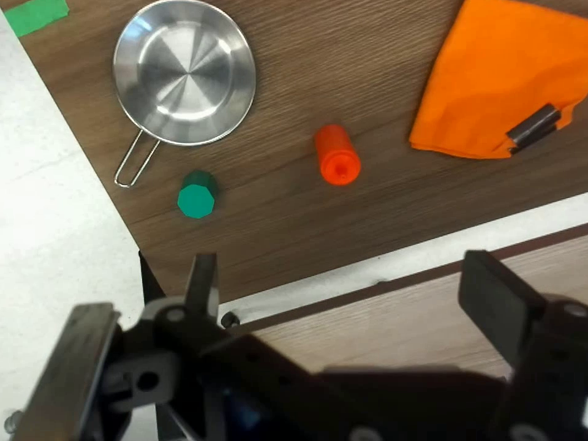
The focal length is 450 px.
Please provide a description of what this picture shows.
The picture shows a wooden surface, viewed from above a black gripper, holding a small metal pan with a wire handle, a green object, an orange cylindrical object, and an orange cloth with a dark item on it.
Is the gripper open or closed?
The gripper is open.
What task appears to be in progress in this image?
The robot appears to be positioned over a tabletop to manipulate the small objects placed on it.
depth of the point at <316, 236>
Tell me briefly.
Depth: 53.8 cm.
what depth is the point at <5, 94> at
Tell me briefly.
Roughly 109.3 cm from the viewpoint.
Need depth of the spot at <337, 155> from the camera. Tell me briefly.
40.7 cm or so.
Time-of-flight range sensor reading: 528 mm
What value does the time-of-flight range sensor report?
The time-of-flight range sensor reports a value of 528 mm.
